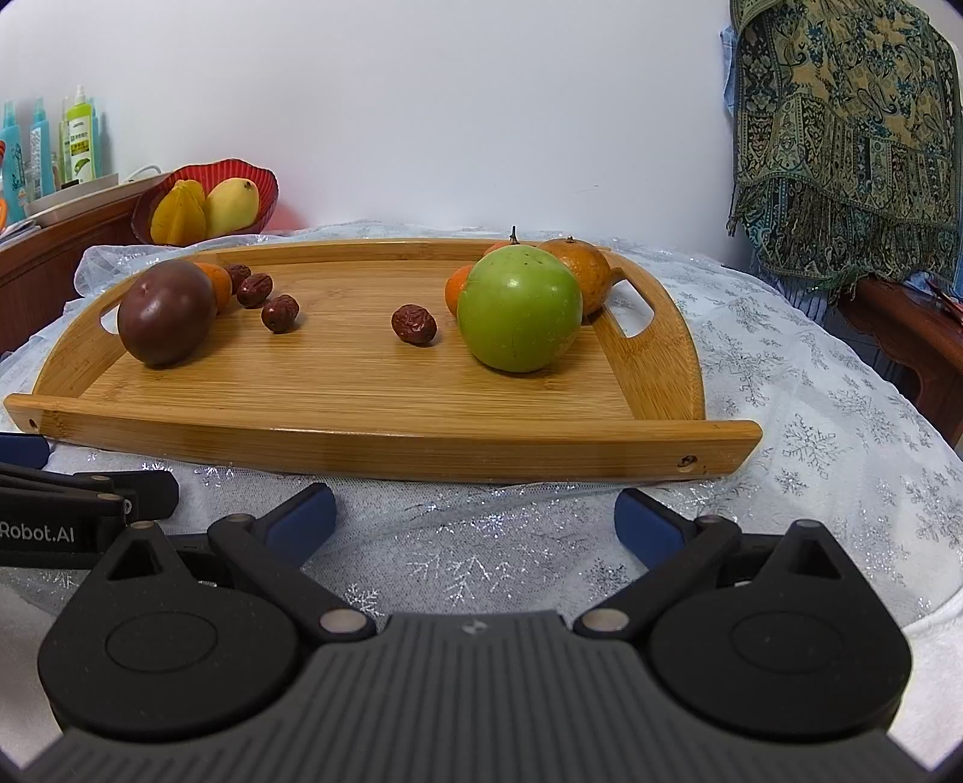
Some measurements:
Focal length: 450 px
From the image, the width of the green apple seen at x=519, y=300 is estimated at 5.5cm.
In this image, the depth of the green apple seen at x=519, y=300 is roughly 18.6cm.
Of the patterned fringed cloth seen at x=824, y=224 and the wooden tray seen at x=332, y=395, the lower depth value goes to the wooden tray.
